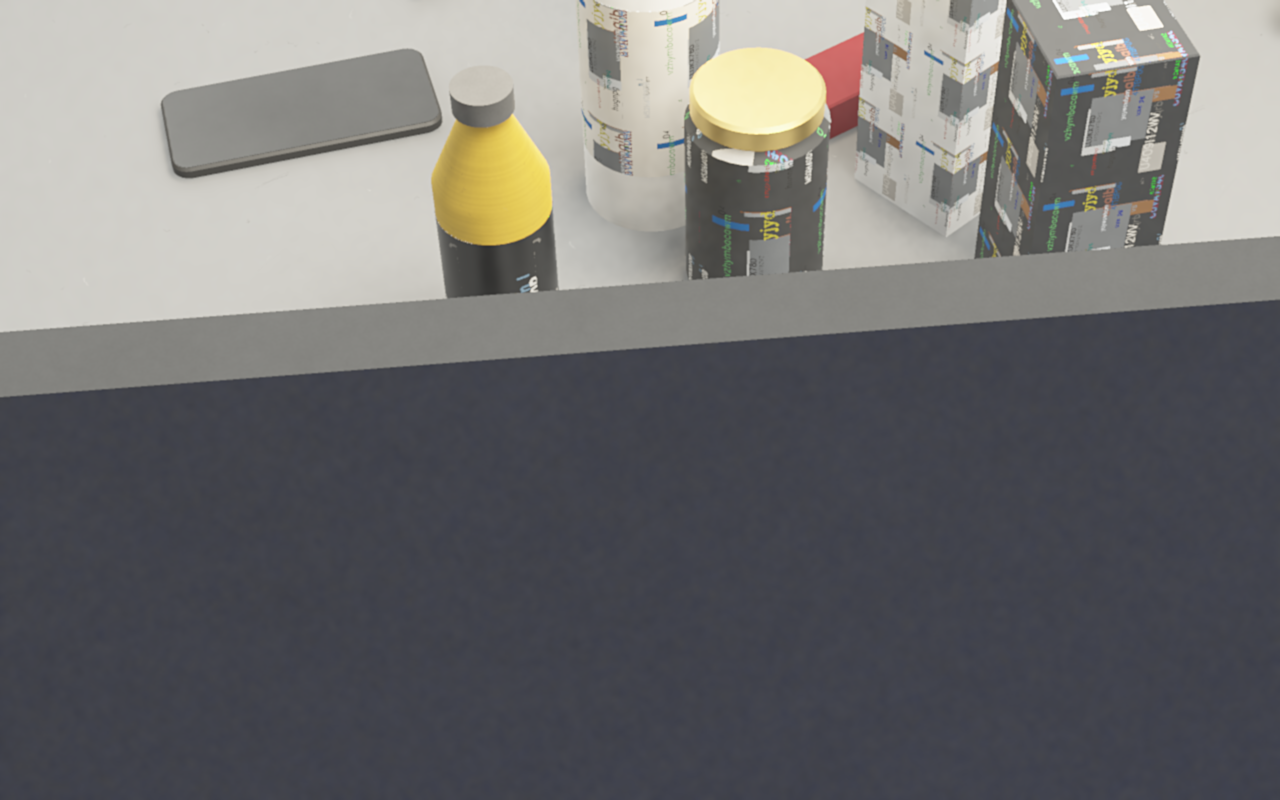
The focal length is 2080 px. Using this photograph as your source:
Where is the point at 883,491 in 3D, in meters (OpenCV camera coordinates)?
(0.057, 0.022, 0.489)

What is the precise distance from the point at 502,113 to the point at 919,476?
0.52 m

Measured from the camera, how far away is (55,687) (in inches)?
20.39

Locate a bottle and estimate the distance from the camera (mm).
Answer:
(492, 194), 981 mm

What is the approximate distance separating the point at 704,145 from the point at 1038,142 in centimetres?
16.9

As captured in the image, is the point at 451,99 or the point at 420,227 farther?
the point at 420,227

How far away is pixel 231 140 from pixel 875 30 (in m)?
0.38

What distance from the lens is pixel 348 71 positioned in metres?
1.26

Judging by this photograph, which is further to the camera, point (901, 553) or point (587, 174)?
point (587, 174)

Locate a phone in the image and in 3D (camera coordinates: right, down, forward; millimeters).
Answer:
(299, 113), at (-202, -170, 1232)

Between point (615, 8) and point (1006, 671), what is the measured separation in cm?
58.9

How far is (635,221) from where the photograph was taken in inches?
45.69

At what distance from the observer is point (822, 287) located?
0.46 metres

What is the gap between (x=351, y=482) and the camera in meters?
0.47

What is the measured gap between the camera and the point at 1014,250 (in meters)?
1.04

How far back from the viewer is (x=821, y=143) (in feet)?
3.43

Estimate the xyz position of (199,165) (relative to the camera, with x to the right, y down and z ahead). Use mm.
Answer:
(-255, -136, 1201)

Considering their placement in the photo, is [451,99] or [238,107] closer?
[451,99]

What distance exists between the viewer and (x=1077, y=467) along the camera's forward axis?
1.602ft
